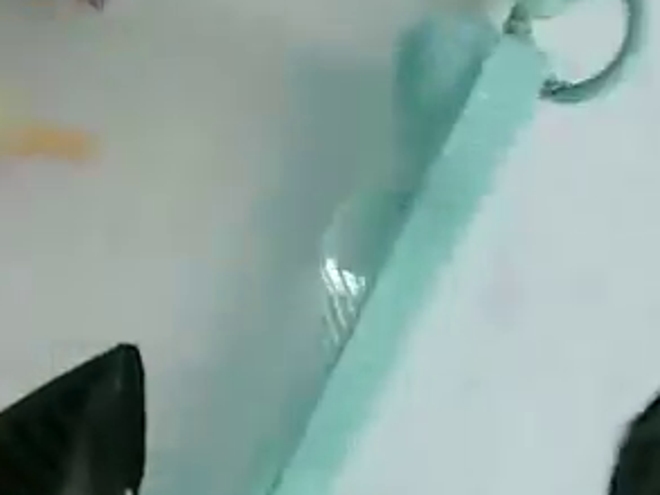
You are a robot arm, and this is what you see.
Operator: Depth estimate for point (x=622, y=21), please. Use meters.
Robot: That's 0.184 m.
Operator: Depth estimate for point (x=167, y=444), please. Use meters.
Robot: That's 0.174 m.
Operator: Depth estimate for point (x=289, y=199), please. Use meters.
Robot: That's 0.173 m.
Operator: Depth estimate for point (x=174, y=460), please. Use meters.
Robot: That's 0.175 m.
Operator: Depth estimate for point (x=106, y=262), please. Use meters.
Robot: That's 0.168 m.
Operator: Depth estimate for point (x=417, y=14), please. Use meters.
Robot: That's 0.175 m.
